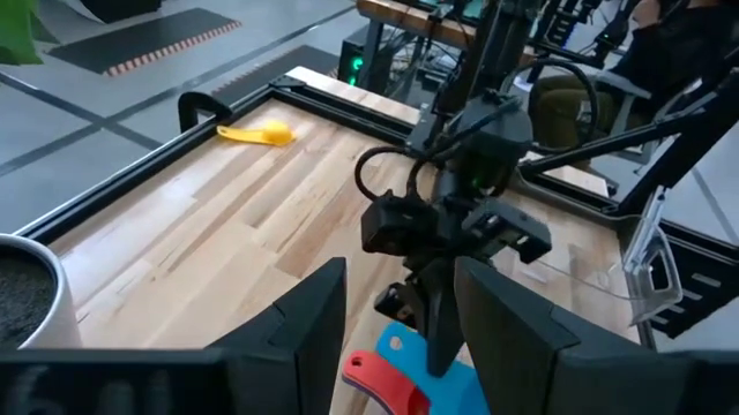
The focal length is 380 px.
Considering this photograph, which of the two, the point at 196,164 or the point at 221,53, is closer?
the point at 196,164

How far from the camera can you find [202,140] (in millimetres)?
630

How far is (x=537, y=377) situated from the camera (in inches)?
2.55

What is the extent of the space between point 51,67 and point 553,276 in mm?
3004

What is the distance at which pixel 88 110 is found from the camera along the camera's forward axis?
206.3cm

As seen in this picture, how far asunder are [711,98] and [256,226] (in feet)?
2.233

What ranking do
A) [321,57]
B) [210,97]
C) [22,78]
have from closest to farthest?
1. [210,97]
2. [22,78]
3. [321,57]

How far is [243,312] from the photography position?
42.2 cm

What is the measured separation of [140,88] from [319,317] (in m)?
2.797

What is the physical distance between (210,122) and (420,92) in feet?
7.599

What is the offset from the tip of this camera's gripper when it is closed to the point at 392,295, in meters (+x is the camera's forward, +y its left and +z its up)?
(0.255, -0.009, -0.063)

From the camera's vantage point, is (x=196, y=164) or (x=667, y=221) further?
(x=667, y=221)

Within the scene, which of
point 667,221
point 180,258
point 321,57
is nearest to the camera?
point 180,258

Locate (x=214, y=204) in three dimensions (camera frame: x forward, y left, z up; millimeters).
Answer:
(534, 226, 9)

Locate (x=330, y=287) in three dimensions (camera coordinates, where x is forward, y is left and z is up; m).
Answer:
(0.082, 0.009, -0.017)

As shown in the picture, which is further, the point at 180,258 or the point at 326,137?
the point at 326,137

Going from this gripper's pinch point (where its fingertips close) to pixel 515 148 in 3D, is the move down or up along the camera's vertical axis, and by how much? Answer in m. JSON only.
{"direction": "up", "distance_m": 0.071}

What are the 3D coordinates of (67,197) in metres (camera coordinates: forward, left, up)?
(1.596, 1.314, 0.058)

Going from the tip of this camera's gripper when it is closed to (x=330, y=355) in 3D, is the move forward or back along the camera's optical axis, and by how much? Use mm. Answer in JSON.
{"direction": "back", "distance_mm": 28}

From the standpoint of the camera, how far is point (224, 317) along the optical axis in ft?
1.358

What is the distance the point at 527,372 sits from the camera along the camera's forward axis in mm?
68

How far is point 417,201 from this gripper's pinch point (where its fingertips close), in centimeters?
20.8

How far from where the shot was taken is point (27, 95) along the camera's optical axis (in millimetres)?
2043

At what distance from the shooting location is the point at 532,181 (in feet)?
2.439

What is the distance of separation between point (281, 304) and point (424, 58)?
9.243ft

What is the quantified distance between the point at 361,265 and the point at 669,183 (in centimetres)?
54.1

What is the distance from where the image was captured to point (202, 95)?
0.650 meters
